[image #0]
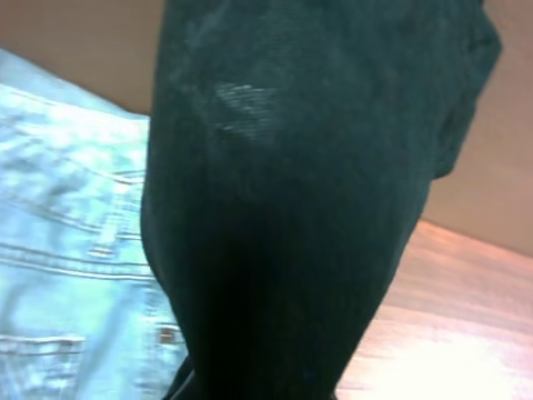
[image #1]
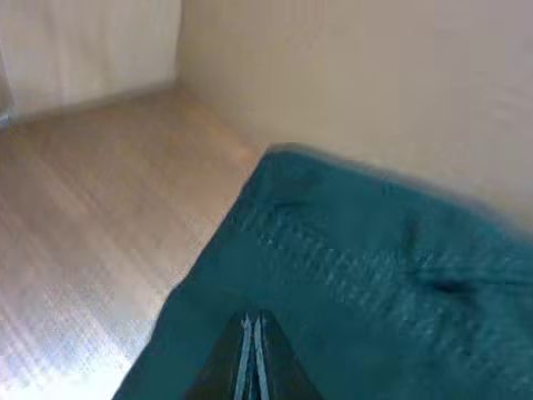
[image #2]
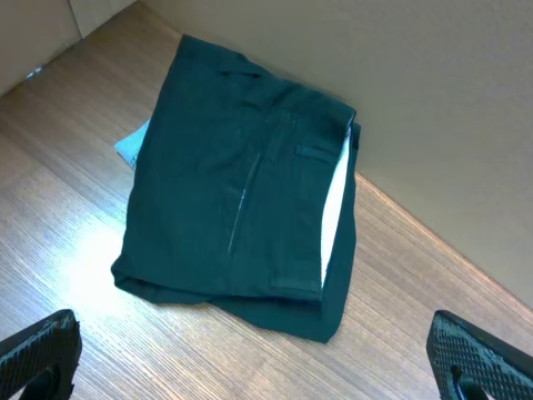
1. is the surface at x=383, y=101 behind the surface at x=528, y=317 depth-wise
No
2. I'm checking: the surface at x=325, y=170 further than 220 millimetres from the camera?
Yes
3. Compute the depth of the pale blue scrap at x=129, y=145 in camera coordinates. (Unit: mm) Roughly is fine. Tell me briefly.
Looks like 452 millimetres.
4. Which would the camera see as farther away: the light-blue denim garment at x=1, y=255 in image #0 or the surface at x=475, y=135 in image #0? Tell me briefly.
I think the surface at x=475, y=135 in image #0.
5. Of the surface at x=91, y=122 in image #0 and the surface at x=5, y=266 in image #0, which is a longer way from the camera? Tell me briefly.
The more distant is the surface at x=91, y=122 in image #0.
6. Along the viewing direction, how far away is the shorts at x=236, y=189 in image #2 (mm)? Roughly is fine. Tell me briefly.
Its depth is about 403 millimetres.
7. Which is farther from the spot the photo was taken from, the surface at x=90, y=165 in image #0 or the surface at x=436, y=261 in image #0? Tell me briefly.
Looks like the surface at x=436, y=261 in image #0.
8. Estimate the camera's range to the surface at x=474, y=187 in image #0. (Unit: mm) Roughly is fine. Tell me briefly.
I'd estimate 310 millimetres.
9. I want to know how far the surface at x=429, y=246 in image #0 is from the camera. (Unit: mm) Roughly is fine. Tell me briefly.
Roughly 386 millimetres from the viewpoint.
